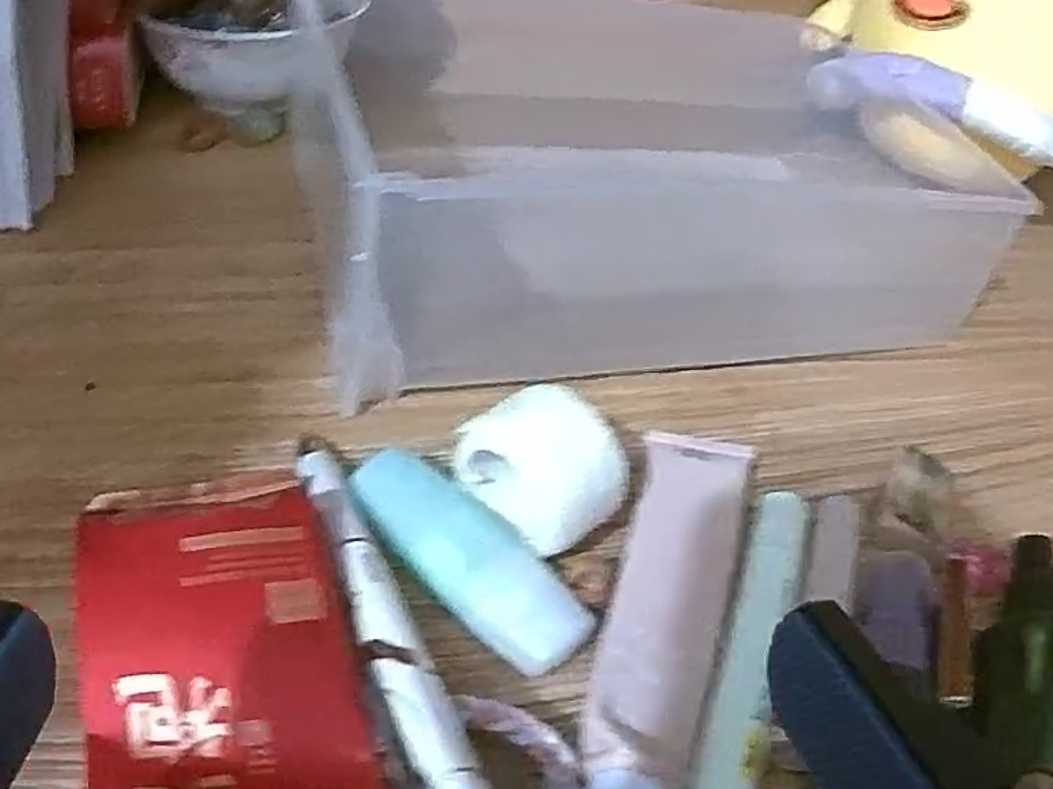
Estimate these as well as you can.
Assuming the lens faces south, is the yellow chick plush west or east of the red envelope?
west
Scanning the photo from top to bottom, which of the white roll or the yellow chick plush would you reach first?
the yellow chick plush
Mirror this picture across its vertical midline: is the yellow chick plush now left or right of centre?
left
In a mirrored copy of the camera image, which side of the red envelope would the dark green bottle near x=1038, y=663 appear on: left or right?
left
